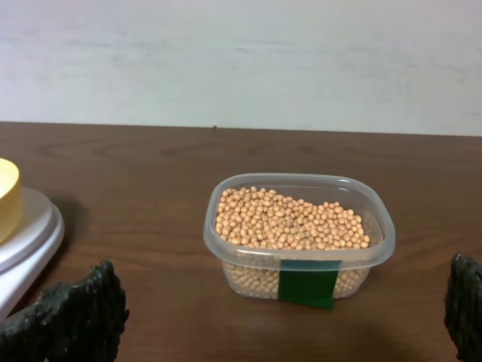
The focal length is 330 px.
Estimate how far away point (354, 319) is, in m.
0.277
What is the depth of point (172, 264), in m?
0.319
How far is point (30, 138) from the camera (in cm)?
53.5
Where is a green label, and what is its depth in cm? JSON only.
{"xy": [305, 287], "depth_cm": 26.9}
